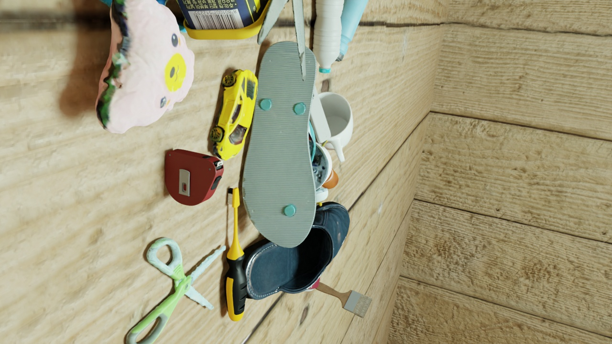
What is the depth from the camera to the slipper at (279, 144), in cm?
58.6
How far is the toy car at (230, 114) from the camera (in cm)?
50.3
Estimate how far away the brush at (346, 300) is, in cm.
92.6
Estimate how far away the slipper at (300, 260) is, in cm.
69.6
